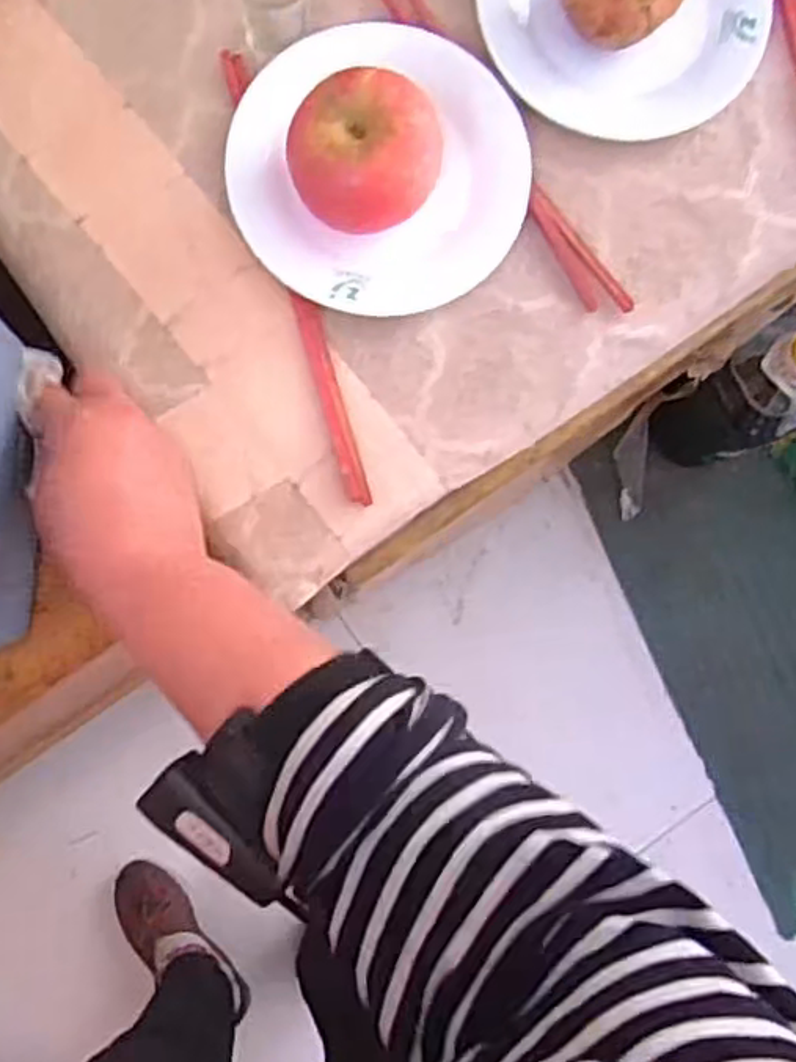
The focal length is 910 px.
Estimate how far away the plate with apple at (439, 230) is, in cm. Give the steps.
Endpoints: (222, 170), (532, 170)
Real span ≈ 14.5 cm
Span in pixels = 532 - 222 = 310 px
Depth = focal length * real span / span in pixels = 910 * 14.5 / 310 = 42.6 cm
